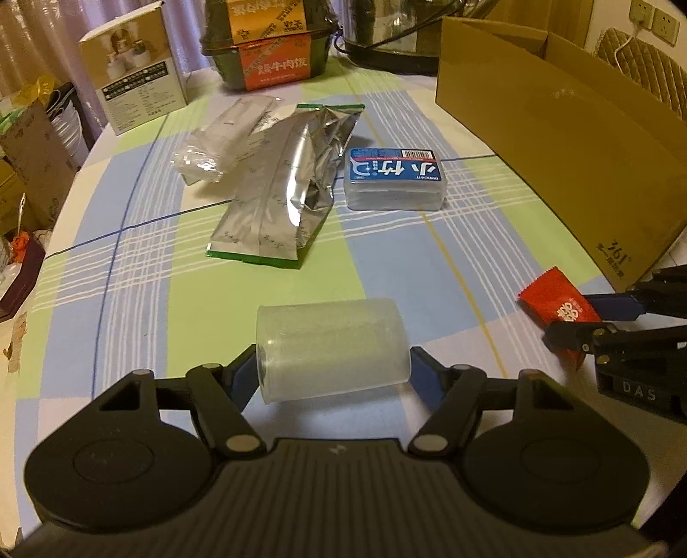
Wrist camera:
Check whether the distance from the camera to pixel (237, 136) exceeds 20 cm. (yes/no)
Yes.

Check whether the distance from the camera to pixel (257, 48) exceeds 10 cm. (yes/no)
Yes.

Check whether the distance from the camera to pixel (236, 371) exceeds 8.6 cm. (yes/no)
Yes.

